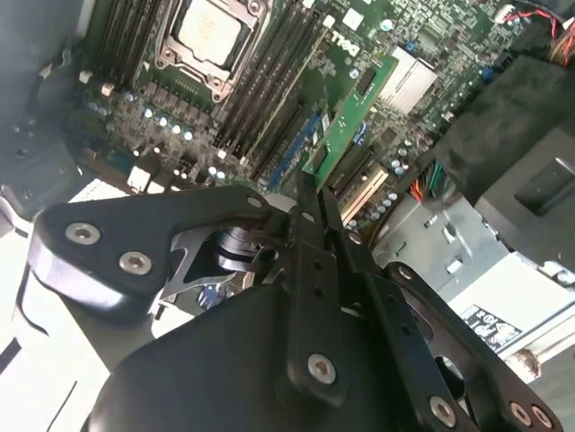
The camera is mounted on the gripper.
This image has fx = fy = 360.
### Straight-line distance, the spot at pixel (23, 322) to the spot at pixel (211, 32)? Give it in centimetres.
About 27.2 centimetres.

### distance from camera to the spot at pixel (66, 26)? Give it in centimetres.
The depth is 28.1 centimetres.

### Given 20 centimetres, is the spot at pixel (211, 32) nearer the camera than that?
No

